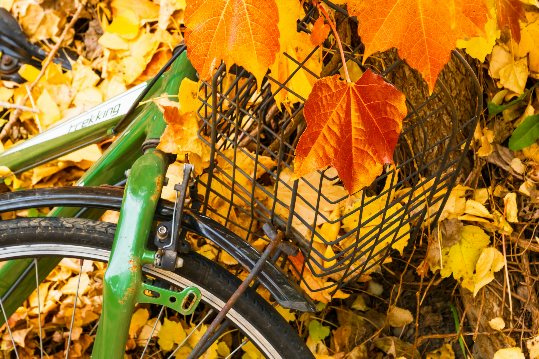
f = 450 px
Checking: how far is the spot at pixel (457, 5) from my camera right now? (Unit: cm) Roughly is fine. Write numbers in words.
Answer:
Thirty-one centimetres
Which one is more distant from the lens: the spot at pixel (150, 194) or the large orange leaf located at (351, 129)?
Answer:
The spot at pixel (150, 194)
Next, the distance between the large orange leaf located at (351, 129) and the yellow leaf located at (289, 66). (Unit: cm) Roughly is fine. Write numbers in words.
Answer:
Nine centimetres
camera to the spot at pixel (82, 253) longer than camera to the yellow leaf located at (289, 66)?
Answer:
Yes
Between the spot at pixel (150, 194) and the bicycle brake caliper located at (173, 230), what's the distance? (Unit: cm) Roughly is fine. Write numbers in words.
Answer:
Four centimetres
